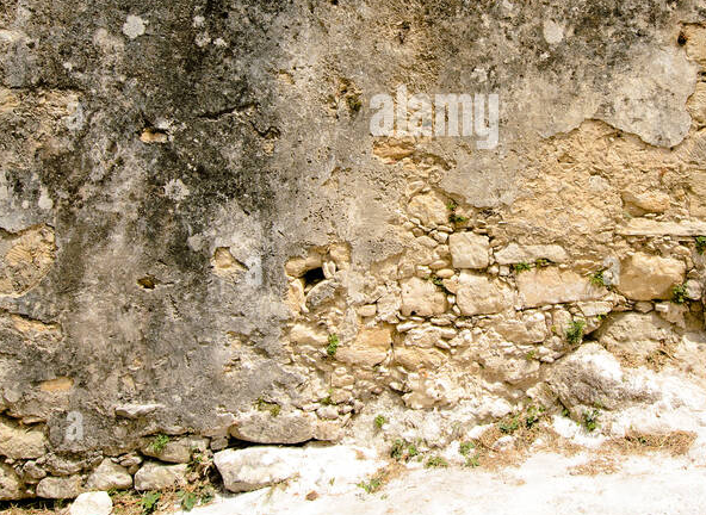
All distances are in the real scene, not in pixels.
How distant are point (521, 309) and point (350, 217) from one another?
0.97 m

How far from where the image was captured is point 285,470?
3771 millimetres

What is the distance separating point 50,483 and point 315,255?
172 centimetres

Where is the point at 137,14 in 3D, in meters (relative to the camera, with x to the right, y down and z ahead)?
(-1.05, -1.21, 3.74)

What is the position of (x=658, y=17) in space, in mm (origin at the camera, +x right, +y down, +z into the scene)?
(1508, -1181, 3453)

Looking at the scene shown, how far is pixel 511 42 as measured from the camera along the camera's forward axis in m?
3.56

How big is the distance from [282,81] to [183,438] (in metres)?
1.83

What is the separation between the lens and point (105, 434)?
3999mm

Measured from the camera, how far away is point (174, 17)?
12.2 ft

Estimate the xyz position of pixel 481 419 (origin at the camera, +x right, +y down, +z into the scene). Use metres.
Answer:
(0.65, 0.78, 3.76)

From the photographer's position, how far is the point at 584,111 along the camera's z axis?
356 centimetres

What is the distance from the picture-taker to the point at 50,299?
394 cm

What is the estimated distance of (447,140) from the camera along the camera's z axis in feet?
12.0

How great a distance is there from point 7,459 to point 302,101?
2.30m

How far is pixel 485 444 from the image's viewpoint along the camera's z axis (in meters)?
3.69

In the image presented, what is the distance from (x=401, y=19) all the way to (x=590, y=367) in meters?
1.96

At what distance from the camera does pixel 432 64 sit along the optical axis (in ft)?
11.9

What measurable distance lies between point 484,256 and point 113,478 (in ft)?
7.01
